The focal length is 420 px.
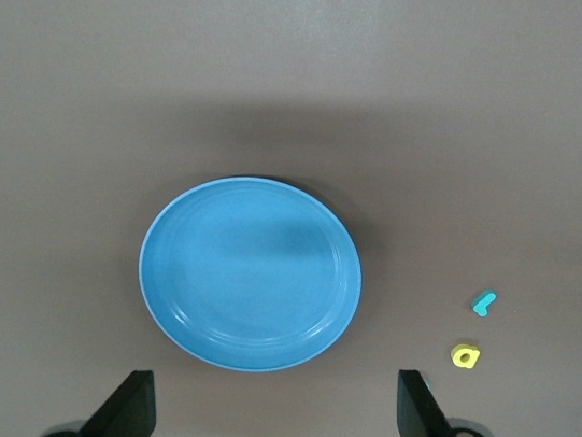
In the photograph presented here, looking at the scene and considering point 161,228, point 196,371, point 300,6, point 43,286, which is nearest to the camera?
point 300,6

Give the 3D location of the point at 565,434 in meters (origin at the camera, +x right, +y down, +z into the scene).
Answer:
(0.319, 0.251, 0.468)

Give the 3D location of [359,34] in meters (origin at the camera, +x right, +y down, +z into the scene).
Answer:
(0.053, -0.141, 0.319)

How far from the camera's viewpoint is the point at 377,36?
318mm

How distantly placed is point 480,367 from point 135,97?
0.427 m

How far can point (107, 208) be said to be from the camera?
37.8cm

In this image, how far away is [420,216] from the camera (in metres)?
0.372

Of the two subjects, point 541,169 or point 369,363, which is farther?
point 369,363

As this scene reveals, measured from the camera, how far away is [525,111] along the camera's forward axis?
0.336 metres

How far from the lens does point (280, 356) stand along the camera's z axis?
16.23 inches

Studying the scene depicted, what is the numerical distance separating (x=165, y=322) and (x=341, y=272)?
17.3 centimetres

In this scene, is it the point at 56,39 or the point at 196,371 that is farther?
the point at 196,371

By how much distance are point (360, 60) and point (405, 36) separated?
0.038 meters

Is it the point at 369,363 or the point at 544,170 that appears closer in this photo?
the point at 544,170

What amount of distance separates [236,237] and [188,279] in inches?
2.53

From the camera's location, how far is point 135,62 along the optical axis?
1.085 ft

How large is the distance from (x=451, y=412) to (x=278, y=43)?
424 mm

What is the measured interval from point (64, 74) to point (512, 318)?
46.4cm

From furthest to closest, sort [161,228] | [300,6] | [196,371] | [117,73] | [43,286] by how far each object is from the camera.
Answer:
[196,371] → [43,286] → [161,228] → [117,73] → [300,6]

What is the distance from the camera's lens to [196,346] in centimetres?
40.8

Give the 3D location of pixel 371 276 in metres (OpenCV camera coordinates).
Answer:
(0.077, 0.055, 0.396)

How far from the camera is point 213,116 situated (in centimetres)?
34.5

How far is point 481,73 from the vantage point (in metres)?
0.326
